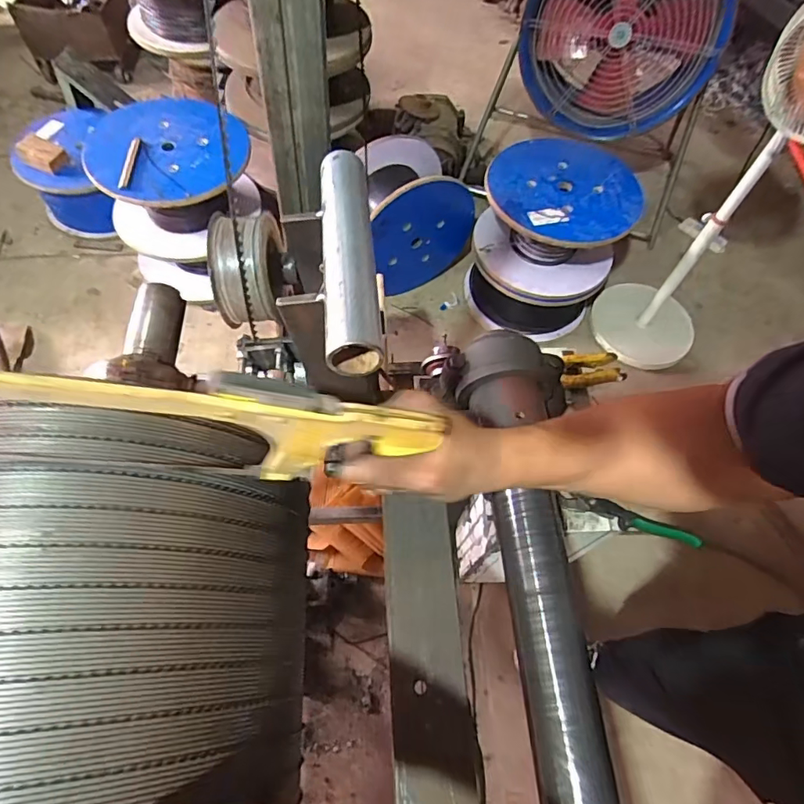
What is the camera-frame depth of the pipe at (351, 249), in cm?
32.7
